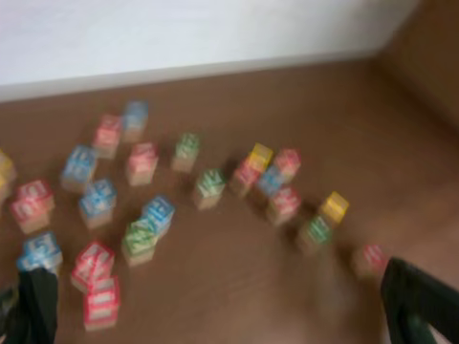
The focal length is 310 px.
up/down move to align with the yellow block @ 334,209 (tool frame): Down: 19.0 cm.
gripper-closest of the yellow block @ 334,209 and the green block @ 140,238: The green block.
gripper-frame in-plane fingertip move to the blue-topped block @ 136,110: Left: 11.7 cm / down: 5.6 cm.
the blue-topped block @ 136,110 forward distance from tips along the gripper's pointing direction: 41.5 cm.
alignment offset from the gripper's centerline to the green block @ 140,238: Left: 8.2 cm / down: 16.1 cm.
